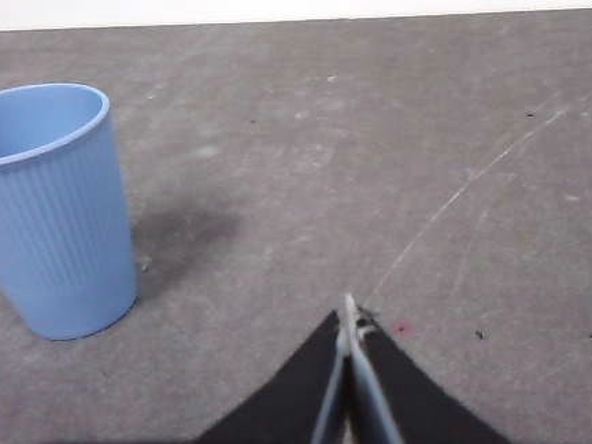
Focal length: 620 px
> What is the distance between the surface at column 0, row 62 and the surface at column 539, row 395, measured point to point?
About 65.5 centimeters
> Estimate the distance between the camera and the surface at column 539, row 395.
About 25.7 centimeters
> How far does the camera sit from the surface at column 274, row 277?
About 34.3 centimeters
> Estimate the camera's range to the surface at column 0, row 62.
About 69.5 centimeters
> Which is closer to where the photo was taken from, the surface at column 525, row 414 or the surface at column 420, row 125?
The surface at column 525, row 414
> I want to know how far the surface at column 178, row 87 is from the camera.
About 58.8 centimeters
